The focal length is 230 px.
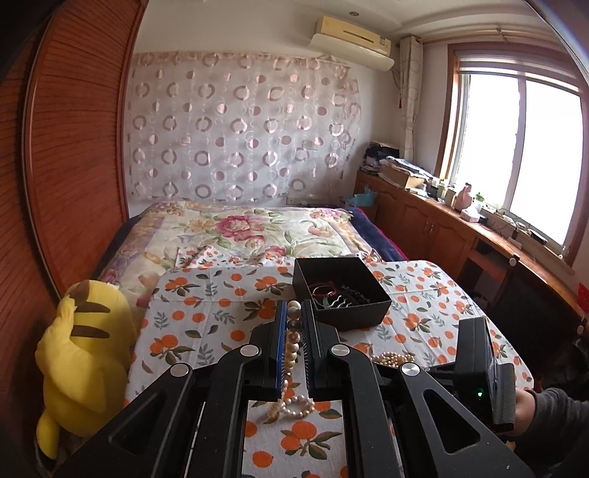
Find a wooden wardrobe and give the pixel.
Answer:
(74, 146)

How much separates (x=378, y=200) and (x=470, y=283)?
3.792ft

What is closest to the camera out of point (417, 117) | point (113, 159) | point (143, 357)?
point (143, 357)

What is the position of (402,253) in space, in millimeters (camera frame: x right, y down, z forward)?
(613, 21, 1185)

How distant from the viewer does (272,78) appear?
161.9cm

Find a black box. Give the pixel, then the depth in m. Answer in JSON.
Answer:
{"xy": [340, 290], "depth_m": 0.402}

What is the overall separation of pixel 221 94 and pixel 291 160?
3.096 ft

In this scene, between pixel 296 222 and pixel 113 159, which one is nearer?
pixel 113 159

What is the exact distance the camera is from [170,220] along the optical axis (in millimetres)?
1124

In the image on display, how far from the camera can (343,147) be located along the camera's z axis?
2.124m

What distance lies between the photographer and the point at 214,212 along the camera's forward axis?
1340mm

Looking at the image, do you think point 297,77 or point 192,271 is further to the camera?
point 297,77

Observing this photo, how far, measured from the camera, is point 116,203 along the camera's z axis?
90.8 cm

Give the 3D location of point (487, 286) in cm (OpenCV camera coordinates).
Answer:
(151.6, 28.6, 127.6)

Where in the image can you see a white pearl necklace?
(290,349)

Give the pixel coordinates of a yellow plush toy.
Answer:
(81, 353)

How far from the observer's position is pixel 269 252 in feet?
3.342

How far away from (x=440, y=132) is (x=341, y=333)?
219.5 centimetres

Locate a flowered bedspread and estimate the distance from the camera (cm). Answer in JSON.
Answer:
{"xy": [239, 228], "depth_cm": 119.8}

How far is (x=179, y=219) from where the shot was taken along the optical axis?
1155mm

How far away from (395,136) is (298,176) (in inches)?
46.82

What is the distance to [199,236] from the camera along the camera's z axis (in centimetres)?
107.7
